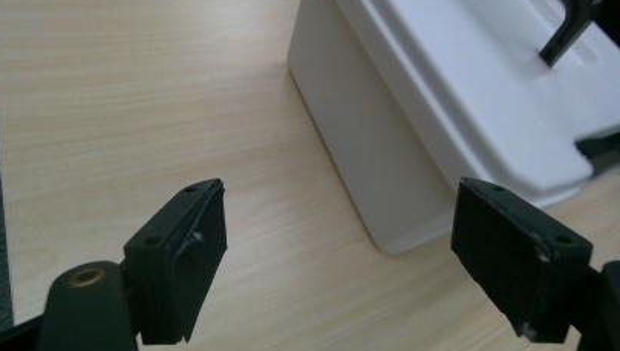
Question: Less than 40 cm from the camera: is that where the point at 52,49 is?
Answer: Yes.

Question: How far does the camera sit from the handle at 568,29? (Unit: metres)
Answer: 0.171 m.

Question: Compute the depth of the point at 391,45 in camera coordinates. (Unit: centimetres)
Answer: 17.8 cm.

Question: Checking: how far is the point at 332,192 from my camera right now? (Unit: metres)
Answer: 0.280 m.

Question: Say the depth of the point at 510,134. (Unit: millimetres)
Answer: 153 mm.

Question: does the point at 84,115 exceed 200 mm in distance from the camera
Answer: Yes.

